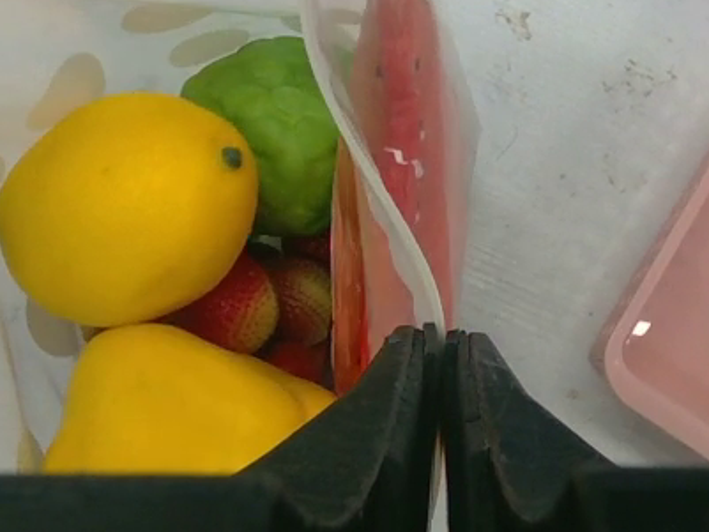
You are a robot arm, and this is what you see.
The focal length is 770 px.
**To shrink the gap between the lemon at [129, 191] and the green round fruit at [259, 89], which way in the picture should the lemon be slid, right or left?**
Right

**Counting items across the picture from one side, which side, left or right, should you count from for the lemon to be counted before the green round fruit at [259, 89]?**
Left

